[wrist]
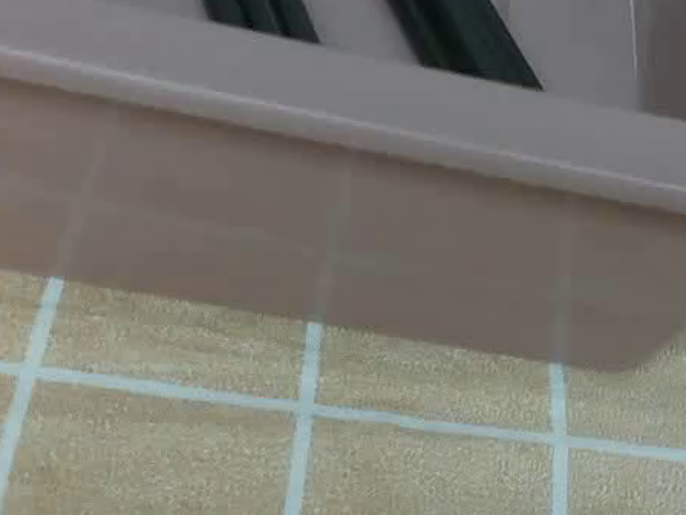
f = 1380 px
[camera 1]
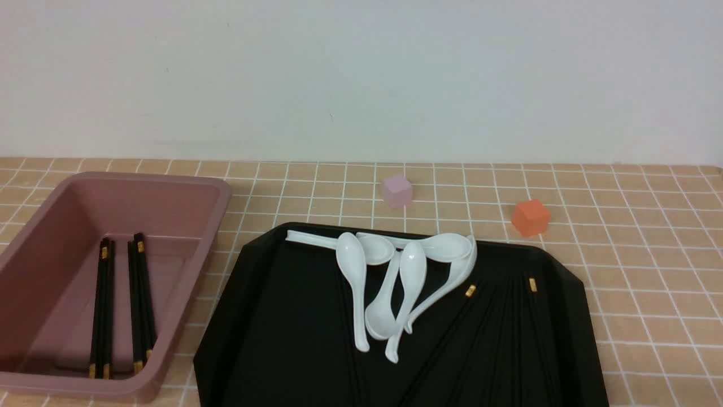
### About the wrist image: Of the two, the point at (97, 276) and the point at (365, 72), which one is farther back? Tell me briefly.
I think the point at (97, 276).

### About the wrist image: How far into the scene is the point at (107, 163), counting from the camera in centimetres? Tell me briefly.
Maybe 20.9 centimeters.

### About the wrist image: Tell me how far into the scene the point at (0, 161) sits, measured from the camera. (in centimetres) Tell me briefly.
Approximately 21.3 centimeters.

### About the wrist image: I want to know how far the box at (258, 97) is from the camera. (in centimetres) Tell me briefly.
Roughly 17.3 centimeters.

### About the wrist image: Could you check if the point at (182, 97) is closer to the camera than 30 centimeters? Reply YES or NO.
YES

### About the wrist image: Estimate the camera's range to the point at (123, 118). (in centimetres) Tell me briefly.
Roughly 19.6 centimeters.

